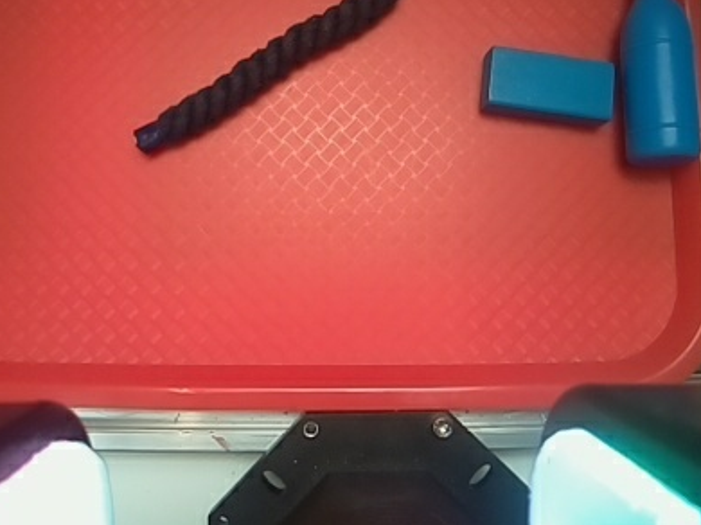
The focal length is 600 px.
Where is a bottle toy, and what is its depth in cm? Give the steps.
Pixel: (656, 78)
Edges: (620, 55), (695, 50)
Apparent size = √((695 − 620)² + (55 − 50)²) = 75 px
Physical size ≈ 3.4 cm
Depth = focal length × physical size / apparent size = 600 × 3.4 / 75 = 27.2 cm
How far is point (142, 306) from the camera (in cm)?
28.8
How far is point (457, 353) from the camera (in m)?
0.283
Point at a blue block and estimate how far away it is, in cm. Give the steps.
Pixel: (545, 85)
Edges: (483, 78), (614, 92)
Apparent size = √((614 − 483)² + (92 − 78)²) = 132 px
Physical size ≈ 6.4 cm
Depth = focal length × physical size / apparent size = 600 × 6.4 / 132 = 29.1 cm
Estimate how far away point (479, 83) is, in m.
0.295
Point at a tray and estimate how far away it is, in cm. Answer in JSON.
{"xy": [288, 326], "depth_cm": 28.5}
